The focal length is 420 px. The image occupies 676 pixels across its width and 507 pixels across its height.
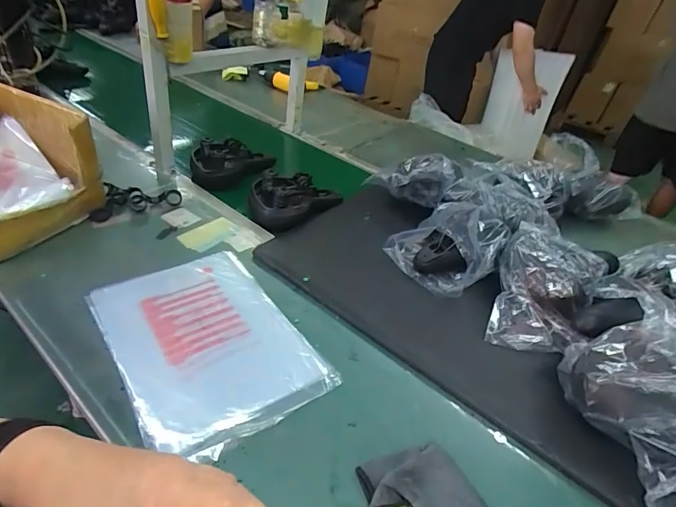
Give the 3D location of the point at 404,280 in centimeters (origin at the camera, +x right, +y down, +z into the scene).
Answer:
(14.5, 6.0, 95.2)

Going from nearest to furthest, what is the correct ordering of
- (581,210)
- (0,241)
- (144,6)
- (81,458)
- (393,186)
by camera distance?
1. (81,458)
2. (0,241)
3. (144,6)
4. (393,186)
5. (581,210)

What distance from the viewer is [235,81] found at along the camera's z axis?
1.80 meters

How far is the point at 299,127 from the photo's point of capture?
1.46 metres

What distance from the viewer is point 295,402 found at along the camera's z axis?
688 millimetres

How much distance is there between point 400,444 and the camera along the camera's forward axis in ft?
2.17

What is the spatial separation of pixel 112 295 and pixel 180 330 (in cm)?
16.2

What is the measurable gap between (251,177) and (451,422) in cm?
84.9

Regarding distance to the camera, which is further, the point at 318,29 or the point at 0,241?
the point at 318,29

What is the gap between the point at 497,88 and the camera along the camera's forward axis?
256.8cm

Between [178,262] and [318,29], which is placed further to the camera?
[318,29]

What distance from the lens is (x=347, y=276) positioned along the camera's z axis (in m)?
0.94

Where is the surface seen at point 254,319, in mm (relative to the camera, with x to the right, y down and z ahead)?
(-165, 129, 812)

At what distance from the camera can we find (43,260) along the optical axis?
0.82 m

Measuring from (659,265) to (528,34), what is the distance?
5.780 feet

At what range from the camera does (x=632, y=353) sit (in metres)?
0.73

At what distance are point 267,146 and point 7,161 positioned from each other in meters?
0.87

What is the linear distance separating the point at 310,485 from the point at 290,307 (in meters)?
0.34

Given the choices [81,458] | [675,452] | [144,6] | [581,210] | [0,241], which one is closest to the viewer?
[81,458]

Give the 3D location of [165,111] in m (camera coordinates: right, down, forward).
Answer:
(-0.464, -0.380, 1.104)

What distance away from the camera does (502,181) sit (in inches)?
45.94

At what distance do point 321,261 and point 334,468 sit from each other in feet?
1.50

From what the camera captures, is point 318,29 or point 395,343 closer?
point 395,343
